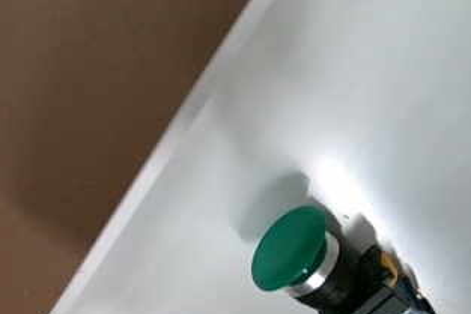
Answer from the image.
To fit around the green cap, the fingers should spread 37 millimetres.
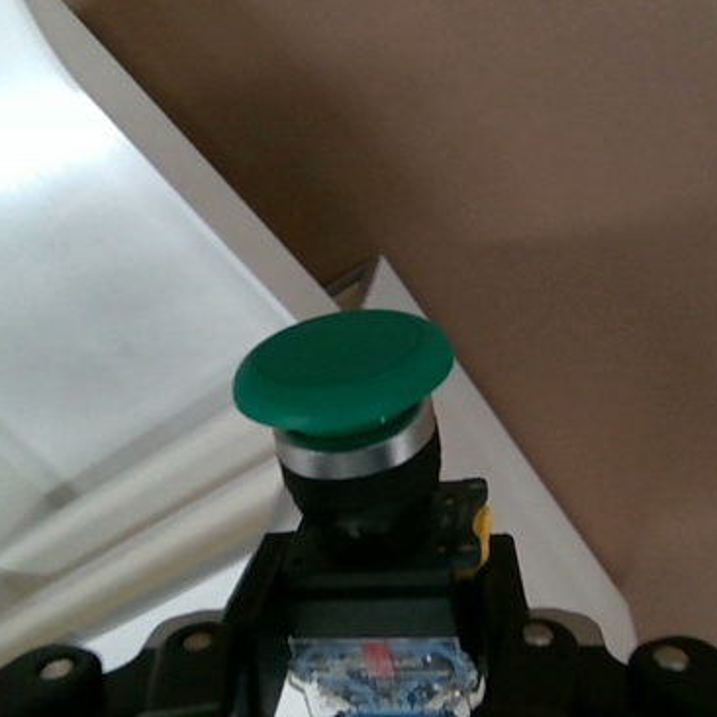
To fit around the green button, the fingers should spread 36 millimetres.
